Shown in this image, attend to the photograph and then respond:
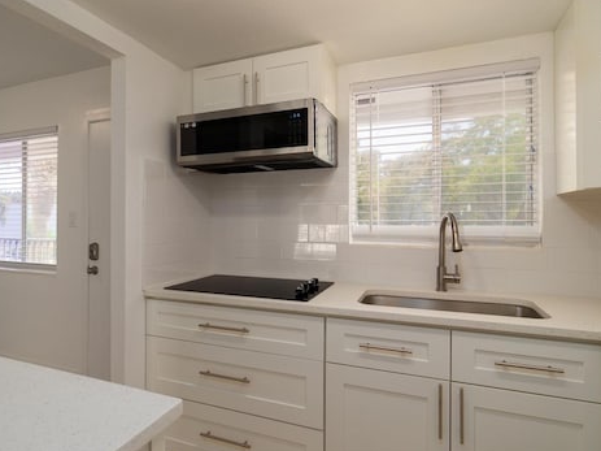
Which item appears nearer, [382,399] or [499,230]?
[382,399]

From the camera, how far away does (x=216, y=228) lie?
2461mm

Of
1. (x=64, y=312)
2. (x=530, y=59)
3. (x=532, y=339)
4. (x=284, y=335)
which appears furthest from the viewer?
(x=64, y=312)

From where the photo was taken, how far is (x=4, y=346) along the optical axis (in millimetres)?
2749

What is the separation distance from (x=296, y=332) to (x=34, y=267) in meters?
2.30

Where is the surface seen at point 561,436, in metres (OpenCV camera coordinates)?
(0.87, 0.71, 1.38)

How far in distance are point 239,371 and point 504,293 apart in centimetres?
137

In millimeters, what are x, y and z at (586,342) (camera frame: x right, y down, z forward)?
(936, 388, 1366)

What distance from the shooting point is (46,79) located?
8.54 ft

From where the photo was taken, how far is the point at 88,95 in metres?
2.48

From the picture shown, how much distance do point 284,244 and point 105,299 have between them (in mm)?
1293

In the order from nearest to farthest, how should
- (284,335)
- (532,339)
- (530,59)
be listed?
1. (532,339)
2. (284,335)
3. (530,59)

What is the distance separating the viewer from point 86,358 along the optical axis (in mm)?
2470

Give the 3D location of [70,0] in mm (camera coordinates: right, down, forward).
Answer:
(-981, -958, 1470)

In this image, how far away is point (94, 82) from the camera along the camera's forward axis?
248cm

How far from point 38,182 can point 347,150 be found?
237 centimetres

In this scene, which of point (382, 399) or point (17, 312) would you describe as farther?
point (17, 312)

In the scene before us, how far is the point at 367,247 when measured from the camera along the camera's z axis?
2197 mm

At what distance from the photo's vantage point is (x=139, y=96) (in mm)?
1863

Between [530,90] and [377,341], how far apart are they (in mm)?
1504

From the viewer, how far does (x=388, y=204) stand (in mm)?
2223

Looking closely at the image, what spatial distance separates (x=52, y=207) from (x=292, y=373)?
2.24m

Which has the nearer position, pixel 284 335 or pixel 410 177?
pixel 284 335
